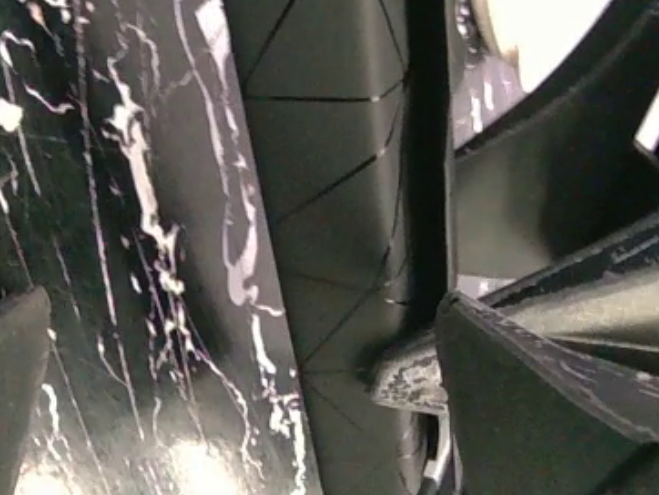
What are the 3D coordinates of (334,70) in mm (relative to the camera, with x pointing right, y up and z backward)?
(1, 31, -125)

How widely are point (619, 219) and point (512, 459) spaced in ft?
0.395

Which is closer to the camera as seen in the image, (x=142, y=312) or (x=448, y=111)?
(x=448, y=111)

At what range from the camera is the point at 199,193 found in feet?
0.661

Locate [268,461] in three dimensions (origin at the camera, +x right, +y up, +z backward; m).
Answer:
(-0.022, -0.075, -0.251)

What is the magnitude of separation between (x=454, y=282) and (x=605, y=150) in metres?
0.069

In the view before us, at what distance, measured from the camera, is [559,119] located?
197 mm

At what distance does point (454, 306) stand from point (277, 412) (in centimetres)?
12.6

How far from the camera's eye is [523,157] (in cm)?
20.2

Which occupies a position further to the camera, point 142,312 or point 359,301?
point 142,312

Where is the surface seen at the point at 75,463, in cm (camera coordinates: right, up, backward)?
(-6.0, -5.1, -16.4)

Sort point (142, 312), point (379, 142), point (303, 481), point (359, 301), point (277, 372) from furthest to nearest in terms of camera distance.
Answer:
point (303, 481) → point (277, 372) → point (142, 312) → point (359, 301) → point (379, 142)

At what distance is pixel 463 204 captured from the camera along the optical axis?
0.206m

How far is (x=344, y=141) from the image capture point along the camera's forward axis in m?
0.134

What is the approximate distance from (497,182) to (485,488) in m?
0.100

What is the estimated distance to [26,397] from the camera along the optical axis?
132mm

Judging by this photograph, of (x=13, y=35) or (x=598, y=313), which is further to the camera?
(x=598, y=313)

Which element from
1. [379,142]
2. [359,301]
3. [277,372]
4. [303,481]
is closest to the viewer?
[379,142]

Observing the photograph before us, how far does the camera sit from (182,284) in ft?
0.651

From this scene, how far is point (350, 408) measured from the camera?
0.176 m

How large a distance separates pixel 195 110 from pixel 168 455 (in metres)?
0.098

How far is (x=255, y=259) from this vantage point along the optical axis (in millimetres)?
233

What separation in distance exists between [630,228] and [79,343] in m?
0.125
